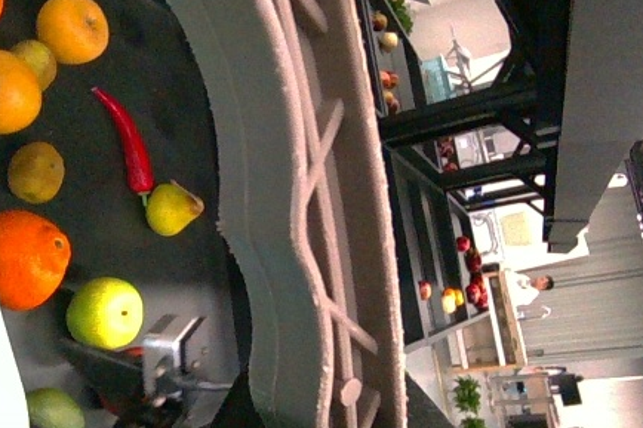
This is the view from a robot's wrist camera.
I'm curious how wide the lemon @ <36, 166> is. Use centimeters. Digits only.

5.5

